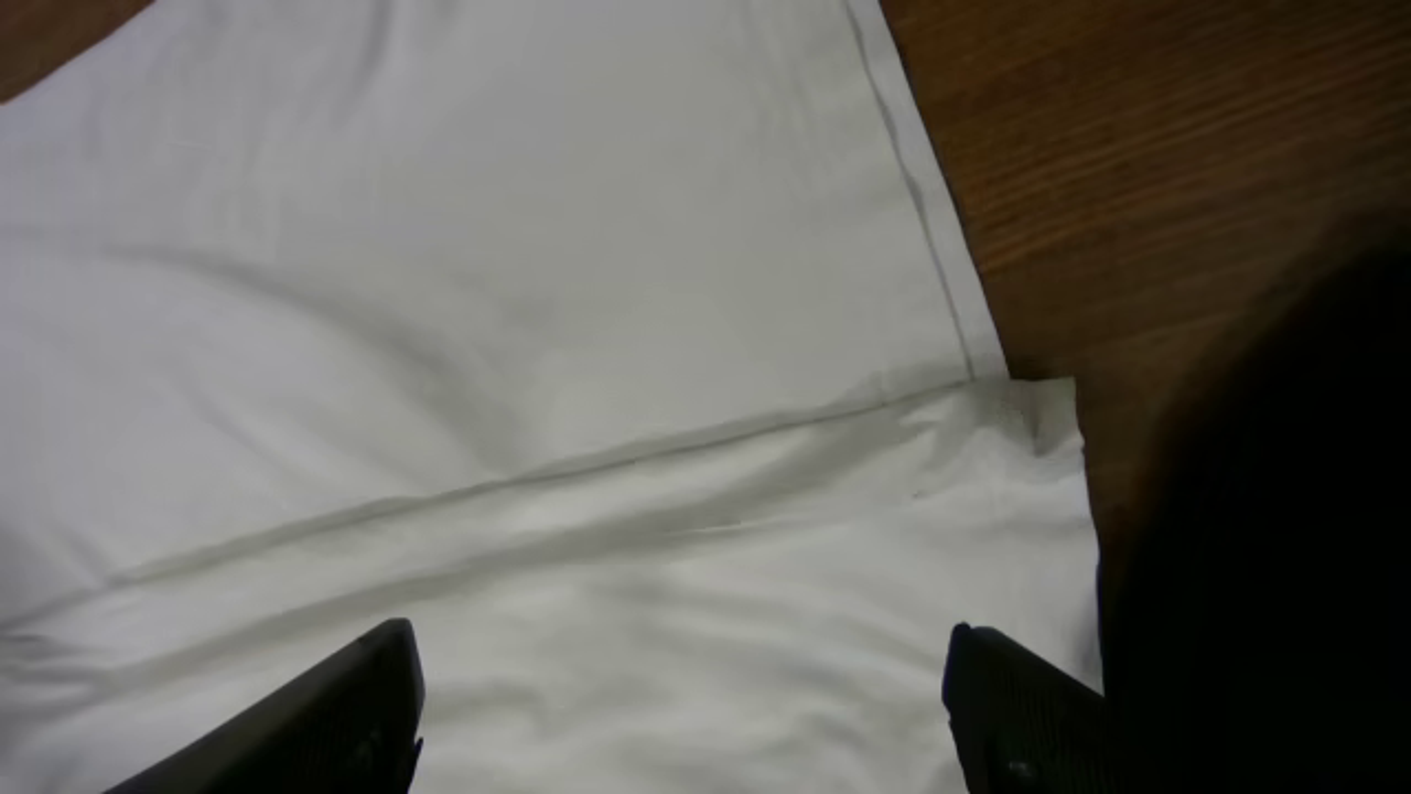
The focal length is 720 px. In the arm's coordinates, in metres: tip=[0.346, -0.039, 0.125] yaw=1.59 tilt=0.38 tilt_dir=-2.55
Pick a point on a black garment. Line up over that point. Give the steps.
Black garment: at (1293, 508)
Where the gripper would land: (791, 459)
Offset right in the picture ≈ 0.126 m
Offset up in the picture ≈ 0.000 m
Picture right, in the arm's axes = (cos(yaw), sin(yaw)) = (cos(1.59), sin(1.59)) = (-0.019, 1.000)
Picture up, in the arm's axes = (-sin(yaw), cos(yaw)) = (-1.000, -0.019)
Move = offset right × picture right + offset up × picture up = 0.126 × (-0.019, 1.000) + 0.000 × (-1.000, -0.019) = (-0.002, 0.126) m
New position = tip + move = (0.346, -0.039) + (-0.002, 0.126) = (0.344, 0.087) m
Distance to move = √((-0.002)² + 0.126²) = 0.126 m
Already lined up (within 0.02 m)? 0.126 ≥ 0.02, so no
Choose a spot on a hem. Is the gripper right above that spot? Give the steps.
Hem: at (922, 210)
Where the gripper would land: (791, 459)
Offset right in the picture ≈ 0.036 m
Offset up in the picture ≈ 0.076 m
Picture right, in the arm's axes = (cos(yaw), sin(yaw)) = (cos(1.59), sin(1.59)) = (-0.019, 1.000)
Picture up, in the arm's axes = (-sin(yaw), cos(yaw)) = (-1.000, -0.019)
Move = offset right × picture right + offset up × picture up = 0.036 × (-0.019, 1.000) + 0.076 × (-1.000, -0.019) = (-0.077, 0.035) m
New position = tip + move = (0.346, -0.039) + (-0.077, 0.035) = (0.269, -0.004) m
Distance to move = √((-0.077)² + 0.035²) = 0.085 m
Lined up (within 0.02 m)? 0.085 ≥ 0.02, so no
